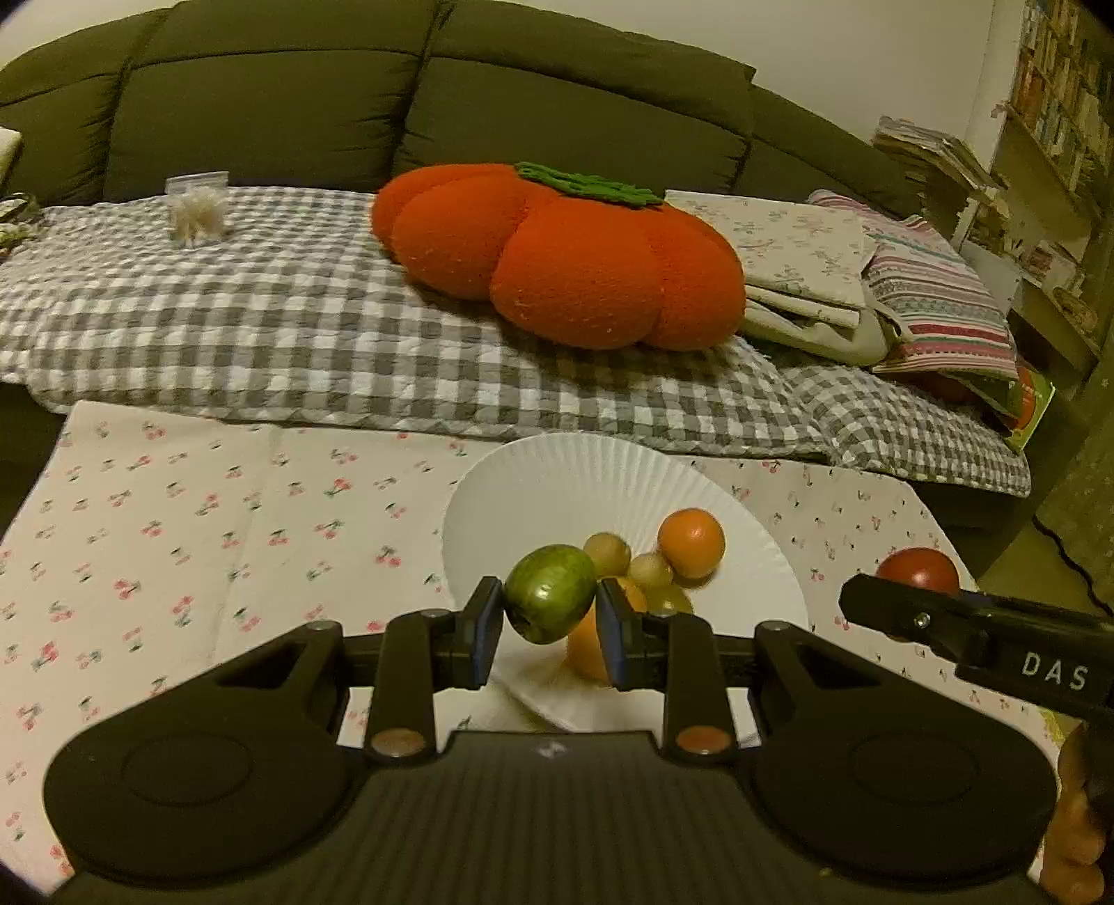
Prompt: Choose which is wider in reality, the dark green fruit at pixel [551, 585] or the orange pumpkin cushion at pixel [582, 271].
Response: the orange pumpkin cushion

Prompt: Versus the dark green fruit at pixel [551, 585], is the orange pumpkin cushion at pixel [582, 271] closer or farther in camera depth?
Response: farther

Prompt: To get the red fruit at pixel [918, 567] over to the orange pumpkin cushion at pixel [582, 271], would it have to move closer to the camera or farther from the camera?
Response: farther

